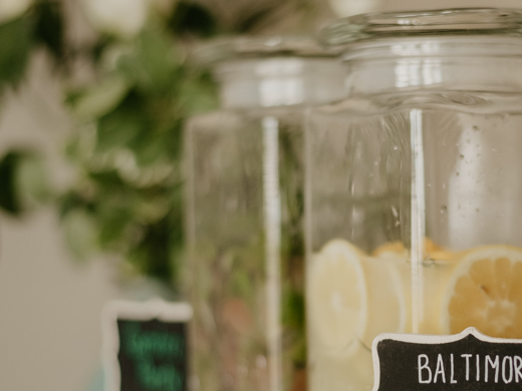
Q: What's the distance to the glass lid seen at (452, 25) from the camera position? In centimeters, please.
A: 74.3
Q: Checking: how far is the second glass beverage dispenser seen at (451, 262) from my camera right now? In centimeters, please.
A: 73.2
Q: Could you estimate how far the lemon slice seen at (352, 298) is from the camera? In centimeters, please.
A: 76.2
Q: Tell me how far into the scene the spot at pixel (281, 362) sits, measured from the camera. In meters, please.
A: 0.847
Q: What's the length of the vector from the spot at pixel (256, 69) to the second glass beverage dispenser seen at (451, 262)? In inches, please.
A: 7.6
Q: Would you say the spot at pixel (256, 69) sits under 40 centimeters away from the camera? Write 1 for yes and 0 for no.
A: 0
